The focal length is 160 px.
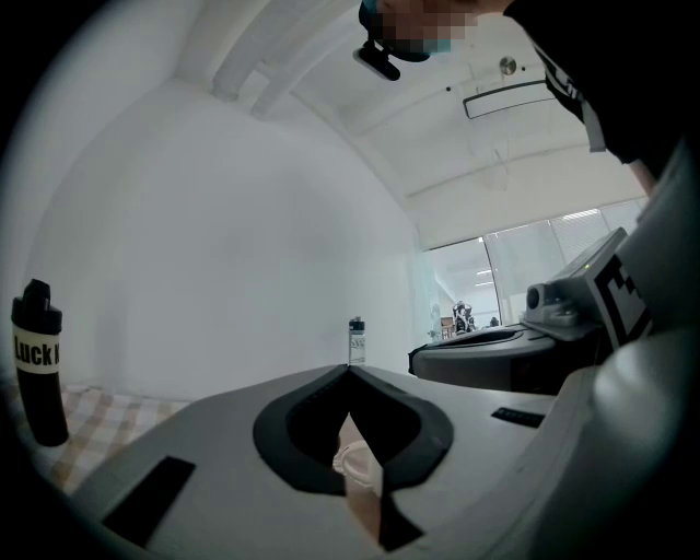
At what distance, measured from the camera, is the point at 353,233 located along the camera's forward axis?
0.99m

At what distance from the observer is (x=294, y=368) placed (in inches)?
20.43

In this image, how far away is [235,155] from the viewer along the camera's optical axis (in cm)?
45.8

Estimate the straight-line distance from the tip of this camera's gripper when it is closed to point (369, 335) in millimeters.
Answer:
843

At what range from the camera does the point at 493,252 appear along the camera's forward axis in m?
2.17

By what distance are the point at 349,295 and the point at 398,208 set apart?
5.227 ft

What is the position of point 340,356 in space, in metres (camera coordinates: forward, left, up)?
(0.700, 0.042, -0.346)

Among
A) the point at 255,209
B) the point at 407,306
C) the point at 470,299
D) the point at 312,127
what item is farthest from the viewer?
the point at 470,299

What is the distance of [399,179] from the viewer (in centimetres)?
245.8

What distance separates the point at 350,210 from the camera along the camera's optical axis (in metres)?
1.02

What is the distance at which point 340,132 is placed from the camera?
1277mm

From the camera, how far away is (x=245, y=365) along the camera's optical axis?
0.40 m

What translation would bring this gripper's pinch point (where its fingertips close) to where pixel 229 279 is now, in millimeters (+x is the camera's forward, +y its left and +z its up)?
(305, 358, 53)

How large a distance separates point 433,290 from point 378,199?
153.2 centimetres

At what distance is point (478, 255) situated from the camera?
237.5cm

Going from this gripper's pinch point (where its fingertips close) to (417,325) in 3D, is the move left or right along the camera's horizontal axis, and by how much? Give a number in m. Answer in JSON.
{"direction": "right", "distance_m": 0.681}

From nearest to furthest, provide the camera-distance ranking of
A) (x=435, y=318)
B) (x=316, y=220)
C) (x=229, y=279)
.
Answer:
1. (x=229, y=279)
2. (x=316, y=220)
3. (x=435, y=318)

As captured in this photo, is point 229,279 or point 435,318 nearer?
point 229,279

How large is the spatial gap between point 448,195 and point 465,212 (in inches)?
16.48

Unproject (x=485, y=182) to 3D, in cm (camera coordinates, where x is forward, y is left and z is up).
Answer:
(206.4, -227.0, 163.8)

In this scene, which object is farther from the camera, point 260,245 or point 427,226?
point 427,226

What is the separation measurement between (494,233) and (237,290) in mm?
3258

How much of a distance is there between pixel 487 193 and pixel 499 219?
0.49 meters

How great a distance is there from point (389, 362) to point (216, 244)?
1.13m

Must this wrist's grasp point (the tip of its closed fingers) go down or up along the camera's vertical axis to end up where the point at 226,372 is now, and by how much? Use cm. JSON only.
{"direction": "down", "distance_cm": 20.3}

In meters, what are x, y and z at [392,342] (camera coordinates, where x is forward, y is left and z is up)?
(1.100, -0.297, -0.450)
